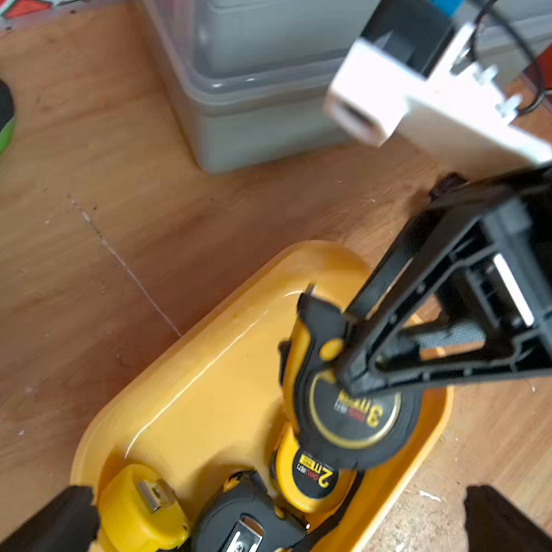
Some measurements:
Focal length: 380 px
- Give me the fingertip distance to the small yellow tape measure at pixel (x=137, y=514). Measure in millimeters.
- 158 millimeters away.
- How much should the hand move in the plane perpendicular to the gripper's axis to point right at the black tape measure at pixel (x=241, y=537), in millimeters?
- Adjust 19 millimeters left and 152 millimeters down.
- Do I correct left or right to get aligned with the yellow box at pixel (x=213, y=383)?
- I'd say left.
- Distance the end effector must still advance to draw even with the yellow box, in millimeters?
- About 178 millimeters.
